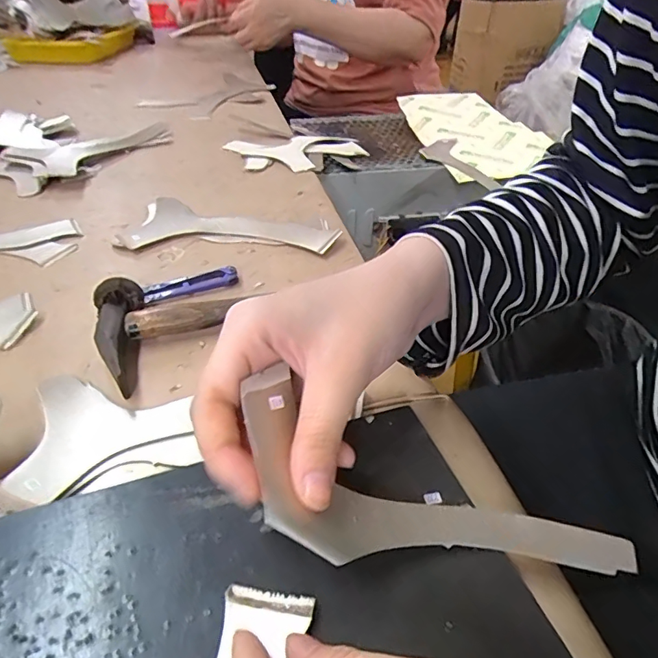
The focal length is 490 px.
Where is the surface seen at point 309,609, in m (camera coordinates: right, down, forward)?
(-0.007, 0.106, 0.184)

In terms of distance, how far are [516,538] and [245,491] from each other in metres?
0.122

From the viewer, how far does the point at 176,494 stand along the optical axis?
0.730 feet

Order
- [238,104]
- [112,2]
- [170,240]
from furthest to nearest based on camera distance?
[112,2], [238,104], [170,240]

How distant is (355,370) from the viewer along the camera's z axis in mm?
196

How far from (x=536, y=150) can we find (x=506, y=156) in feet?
0.160

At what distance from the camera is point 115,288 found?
0.334 meters

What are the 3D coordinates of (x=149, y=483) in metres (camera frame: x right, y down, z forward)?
(-0.083, 0.072, 0.227)

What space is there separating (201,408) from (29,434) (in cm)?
16.7

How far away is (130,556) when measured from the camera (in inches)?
7.95

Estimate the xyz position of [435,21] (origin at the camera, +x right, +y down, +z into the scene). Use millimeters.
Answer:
(188, -544, 865)

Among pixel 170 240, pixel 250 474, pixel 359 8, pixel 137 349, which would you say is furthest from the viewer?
pixel 359 8

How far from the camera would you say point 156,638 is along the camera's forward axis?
0.180 m

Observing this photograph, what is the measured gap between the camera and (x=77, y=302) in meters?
0.373

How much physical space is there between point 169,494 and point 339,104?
97.4cm

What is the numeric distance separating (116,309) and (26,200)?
28.8 cm

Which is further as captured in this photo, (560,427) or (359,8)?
(359,8)

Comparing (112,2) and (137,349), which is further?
(112,2)

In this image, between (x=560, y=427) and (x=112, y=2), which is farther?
(x=112, y=2)

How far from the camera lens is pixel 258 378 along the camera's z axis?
0.199 metres

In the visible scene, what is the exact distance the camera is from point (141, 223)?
471 millimetres

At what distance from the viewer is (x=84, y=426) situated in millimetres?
277

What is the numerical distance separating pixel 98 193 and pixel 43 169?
72 mm
